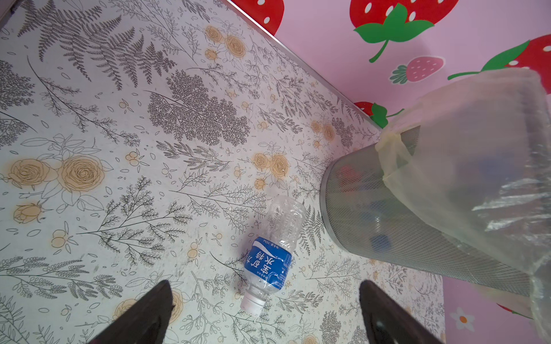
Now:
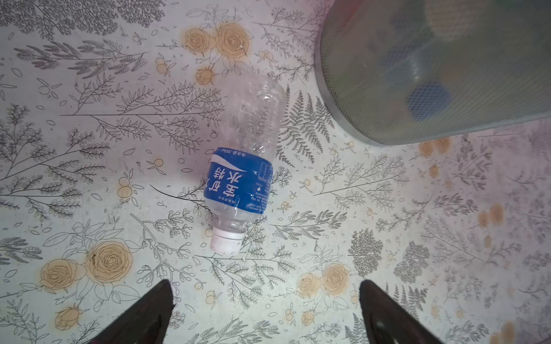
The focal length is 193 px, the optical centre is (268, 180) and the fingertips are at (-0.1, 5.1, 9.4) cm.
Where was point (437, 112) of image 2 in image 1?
[383, 252]
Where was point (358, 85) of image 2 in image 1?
[345, 219]
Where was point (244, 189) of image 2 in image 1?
[274, 270]
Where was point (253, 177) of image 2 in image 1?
[280, 263]
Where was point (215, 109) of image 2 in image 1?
[261, 206]
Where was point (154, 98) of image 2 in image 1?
[227, 191]
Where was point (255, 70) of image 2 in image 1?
[287, 186]
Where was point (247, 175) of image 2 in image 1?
[277, 261]
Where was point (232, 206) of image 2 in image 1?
[264, 280]
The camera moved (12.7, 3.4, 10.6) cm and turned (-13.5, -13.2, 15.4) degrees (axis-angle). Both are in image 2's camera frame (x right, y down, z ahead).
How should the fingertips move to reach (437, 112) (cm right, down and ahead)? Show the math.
Same point in image 1: (383, 252)
Lens distortion: small, but non-square pixels can throw off triangulation
Estimated depth: about 16.9 cm
Right of the camera: about 14.9 cm
Down from the camera: about -5.6 cm
Offset = (right, down, depth) - fingertips = (14.9, -5.6, 16.9) - (-0.1, 5.1, 9.4) = (15.0, -10.7, 7.5) cm
Would closing now pinch that exact spot? no
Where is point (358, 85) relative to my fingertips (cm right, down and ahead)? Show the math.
Same point in image 1: (345, 219)
Lens distortion: small, but non-square pixels can throw off triangulation
Estimated depth: about 20.8 cm
Right of the camera: about 9.8 cm
Down from the camera: about -9.6 cm
Offset = (right, down, depth) - fingertips = (9.8, -9.6, 20.8) - (-0.1, 5.1, 9.4) = (9.9, -14.7, 11.4) cm
Would closing now pinch that exact spot? no
